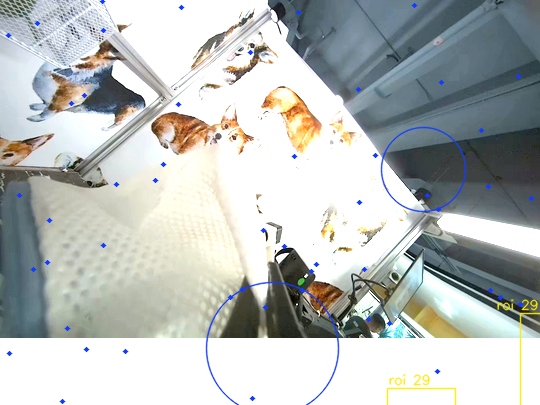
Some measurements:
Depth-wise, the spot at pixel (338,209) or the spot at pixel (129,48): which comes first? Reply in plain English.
It's the spot at pixel (129,48).

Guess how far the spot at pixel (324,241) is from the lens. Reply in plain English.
It's 768 mm away.

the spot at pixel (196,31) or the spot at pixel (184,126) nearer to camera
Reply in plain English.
It looks like the spot at pixel (196,31) is nearer.

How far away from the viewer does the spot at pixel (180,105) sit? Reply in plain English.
It's about 756 mm away.

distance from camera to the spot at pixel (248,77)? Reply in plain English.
The depth is 786 mm.

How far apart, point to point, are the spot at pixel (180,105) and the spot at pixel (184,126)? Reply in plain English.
My estimate is 82 mm.

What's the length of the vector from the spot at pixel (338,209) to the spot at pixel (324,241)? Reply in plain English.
Roughly 136 mm in a straight line.

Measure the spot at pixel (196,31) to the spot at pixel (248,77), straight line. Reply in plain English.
About 238 mm apart.

